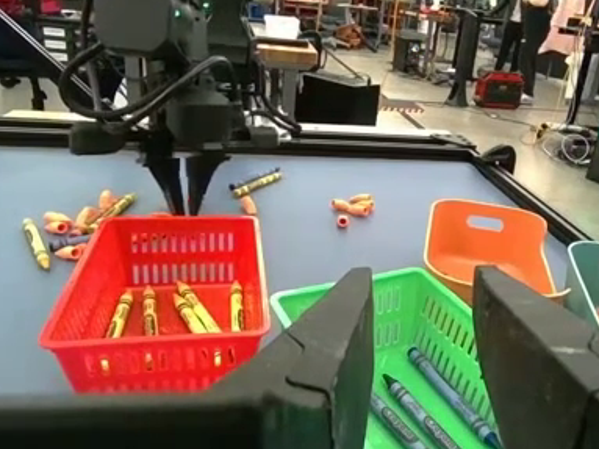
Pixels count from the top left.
The extra depth of the spot at (473,57) over the spot at (235,208) is 4.3 m.
The z-distance from the camera to the spot at (224,344) is 0.3 m.
The camera sees the spot at (55,291) at a depth of 0.4 m.
Relative to the camera, the spot at (443,110) sits at a depth of 4.9 m.
Straight-line distance, the spot at (235,208) to the spot at (224,344): 0.3 m.
